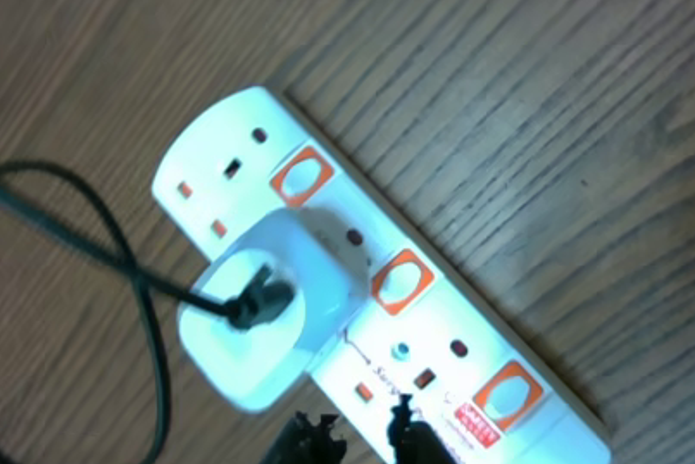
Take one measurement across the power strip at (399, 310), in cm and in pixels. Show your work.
Physical size: about 6.7 cm
Edges: (321, 386), (448, 265)
Size in the image = sqrt((448 - 321)^2 + (386 - 265)^2) = 175 px
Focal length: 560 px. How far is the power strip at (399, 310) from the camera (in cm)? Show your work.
Distance from the camera = focal length * physical size / size in the image = 560 * 6.7 / 175 = 21.4 cm
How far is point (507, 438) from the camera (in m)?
0.193
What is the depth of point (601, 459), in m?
0.187
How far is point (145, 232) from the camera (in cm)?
26.9
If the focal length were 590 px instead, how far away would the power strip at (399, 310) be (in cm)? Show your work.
Distance from the camera = focal length * physical size / size in the image = 590 * 6.7 / 175 = 22.6 cm
